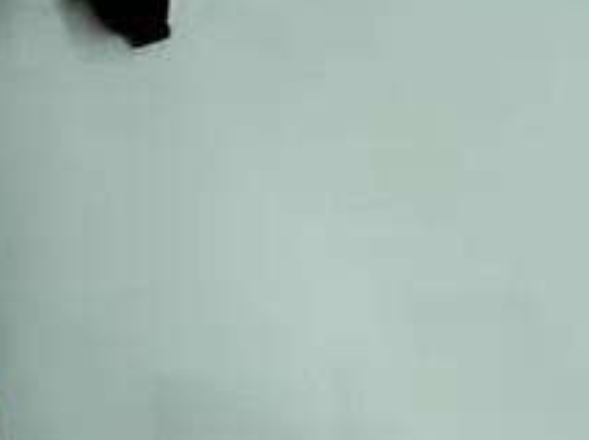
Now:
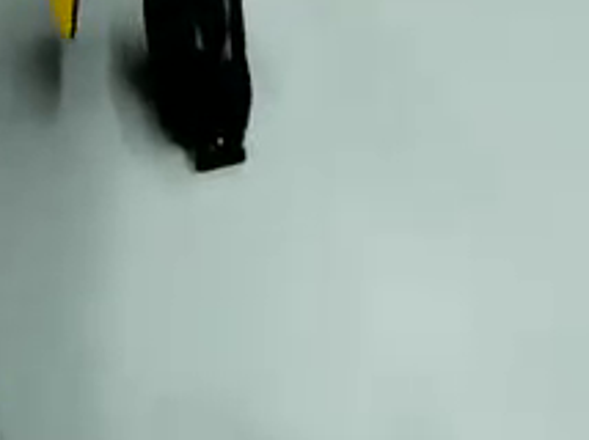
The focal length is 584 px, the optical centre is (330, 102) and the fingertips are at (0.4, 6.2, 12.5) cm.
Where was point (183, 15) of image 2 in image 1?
out of view
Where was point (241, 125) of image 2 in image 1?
[164, 9]
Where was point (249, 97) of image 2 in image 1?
out of view
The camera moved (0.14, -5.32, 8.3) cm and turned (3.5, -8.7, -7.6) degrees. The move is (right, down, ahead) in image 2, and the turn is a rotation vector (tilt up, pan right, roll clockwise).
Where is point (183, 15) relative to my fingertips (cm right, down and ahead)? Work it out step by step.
Match in image 1: out of view, so can't triangulate
Depth by eye ≈ 25.2 cm
Right of the camera ≈ -6.6 cm
Down from the camera ≈ -3.9 cm
From the fingertips = (right, down, depth) - fingertips = (-6.6, -3.9, 25.2) - (0.4, 6.2, 12.5) = (-7.0, -10.1, 12.7) cm
Between the fingers? no
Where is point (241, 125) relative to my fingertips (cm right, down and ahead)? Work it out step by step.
Match in image 1: (164, 9)
Lens distortion: small
Without the rotation = (164, 9) rotated by (-3.5, 8.7, 7.6) degrees = (268, 33)
Disparity in y = 33 - 125 = -92 px
Pixels from centre = 33 - 102 = -69 px
Depth = (focal length * move down - pixels from centre * move ahead) / disparity = (584 * (-5.32) - (-69) * 8.3) / (-92) = (-3106.88 - (-572.7)) / (-92) = -2534.18 / (-92) = 27.5 cm
Right of the camera = (x - centre x) * depth / focal length = (241 - 330) * 27.5 / 584 = -4.2 cm
Down from the camera = (y - centre y) * depth / focal length = (125 - 102) * 27.5 / 584 = 1.1 cm
From the fingertips = (right, down, depth) - fingertips = (-4.2, 1.1, 27.5) - (0.4, 6.2, 12.5) = (-4.6, -5.1, 15.0) cm
Between the fingers? no
